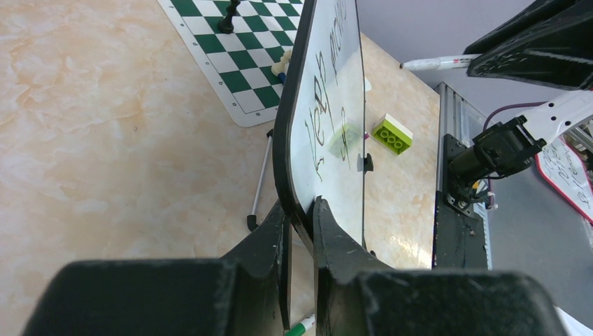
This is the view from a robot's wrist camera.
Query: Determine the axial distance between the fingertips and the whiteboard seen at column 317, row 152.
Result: 2.4 cm
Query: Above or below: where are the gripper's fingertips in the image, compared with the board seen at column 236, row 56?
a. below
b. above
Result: a
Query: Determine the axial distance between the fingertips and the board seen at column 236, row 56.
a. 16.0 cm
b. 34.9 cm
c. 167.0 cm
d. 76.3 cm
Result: b
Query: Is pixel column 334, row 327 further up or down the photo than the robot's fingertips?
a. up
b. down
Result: b
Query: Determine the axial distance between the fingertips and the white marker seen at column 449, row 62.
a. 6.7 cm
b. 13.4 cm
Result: b
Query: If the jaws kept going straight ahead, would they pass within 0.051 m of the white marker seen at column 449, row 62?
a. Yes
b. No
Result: b
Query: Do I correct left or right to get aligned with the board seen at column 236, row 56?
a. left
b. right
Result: a
